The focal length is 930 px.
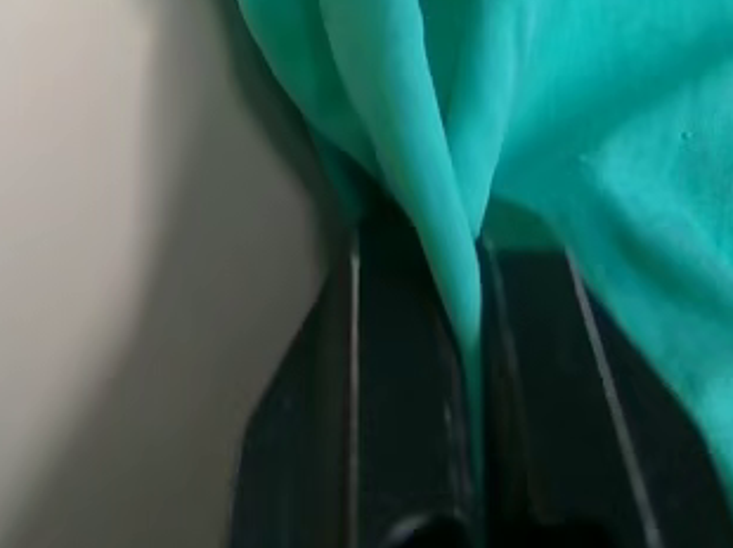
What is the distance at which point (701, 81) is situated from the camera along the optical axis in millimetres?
111

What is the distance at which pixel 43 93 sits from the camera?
8.5 cm

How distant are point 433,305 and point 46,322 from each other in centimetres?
3.4

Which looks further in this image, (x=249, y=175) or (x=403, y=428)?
(x=249, y=175)

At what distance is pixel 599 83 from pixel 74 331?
0.210 feet

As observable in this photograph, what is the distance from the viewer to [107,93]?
0.292 ft

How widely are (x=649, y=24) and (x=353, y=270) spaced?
2.49 inches

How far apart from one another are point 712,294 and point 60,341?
0.07m

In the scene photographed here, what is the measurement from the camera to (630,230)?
0.10 m

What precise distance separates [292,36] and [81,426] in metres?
0.04

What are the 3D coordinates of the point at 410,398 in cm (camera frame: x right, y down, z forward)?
(0.3, 0.8, 6.5)

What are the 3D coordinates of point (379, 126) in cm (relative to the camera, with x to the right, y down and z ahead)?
(0.1, -1.2, 7.6)

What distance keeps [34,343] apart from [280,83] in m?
0.04

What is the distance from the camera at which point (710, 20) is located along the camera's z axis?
11.7 cm

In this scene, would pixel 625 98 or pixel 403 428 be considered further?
pixel 625 98

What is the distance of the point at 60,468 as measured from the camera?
7.8 cm

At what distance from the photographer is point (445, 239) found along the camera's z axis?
72 millimetres

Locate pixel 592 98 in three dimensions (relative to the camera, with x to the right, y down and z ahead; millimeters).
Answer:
(26, -20, 105)

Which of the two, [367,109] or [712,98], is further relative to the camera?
[712,98]

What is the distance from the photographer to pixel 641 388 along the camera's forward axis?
6.7 centimetres

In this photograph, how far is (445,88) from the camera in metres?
0.09
